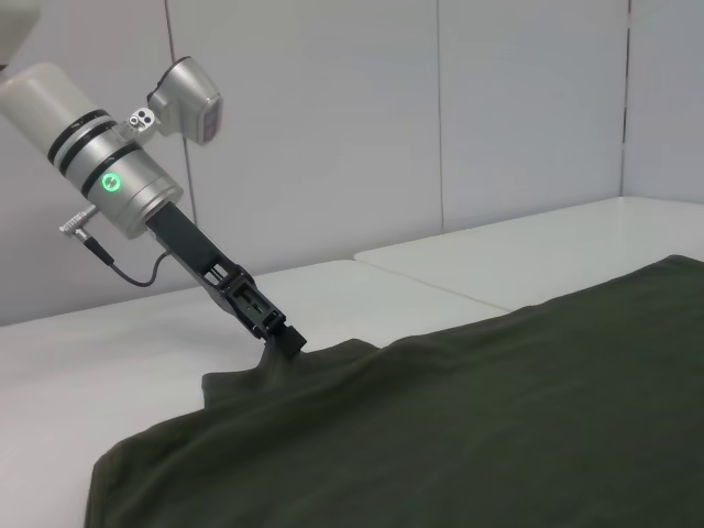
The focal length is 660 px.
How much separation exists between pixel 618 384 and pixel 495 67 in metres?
0.679

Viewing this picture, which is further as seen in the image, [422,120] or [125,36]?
[422,120]

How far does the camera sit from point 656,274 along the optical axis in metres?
0.745

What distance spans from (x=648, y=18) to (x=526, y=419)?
0.943m

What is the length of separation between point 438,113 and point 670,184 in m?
0.455

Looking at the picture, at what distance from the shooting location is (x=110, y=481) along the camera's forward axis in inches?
15.31

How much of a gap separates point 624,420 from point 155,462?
29.5 centimetres

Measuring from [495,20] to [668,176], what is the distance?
0.416m

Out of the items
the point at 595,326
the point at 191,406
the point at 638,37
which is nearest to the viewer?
the point at 191,406

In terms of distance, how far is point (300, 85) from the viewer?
0.873 meters

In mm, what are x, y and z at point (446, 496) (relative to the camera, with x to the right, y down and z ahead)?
(47, 123, 356)

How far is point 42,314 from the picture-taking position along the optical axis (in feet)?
2.473

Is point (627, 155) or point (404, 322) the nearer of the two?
point (404, 322)

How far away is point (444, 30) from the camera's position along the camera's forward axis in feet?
3.197

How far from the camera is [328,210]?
930 millimetres

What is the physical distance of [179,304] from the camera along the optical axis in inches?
30.03

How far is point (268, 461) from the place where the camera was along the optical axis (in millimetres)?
398

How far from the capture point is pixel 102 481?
15.35 inches

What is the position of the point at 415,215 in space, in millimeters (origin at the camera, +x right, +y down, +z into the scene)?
(87, -77, 1012)

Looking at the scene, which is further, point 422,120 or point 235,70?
point 422,120

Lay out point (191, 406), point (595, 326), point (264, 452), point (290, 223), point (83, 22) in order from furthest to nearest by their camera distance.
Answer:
1. point (290, 223)
2. point (83, 22)
3. point (595, 326)
4. point (191, 406)
5. point (264, 452)

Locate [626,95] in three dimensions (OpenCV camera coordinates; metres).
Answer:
(0.474, -0.301, 1.191)

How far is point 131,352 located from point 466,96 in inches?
25.42
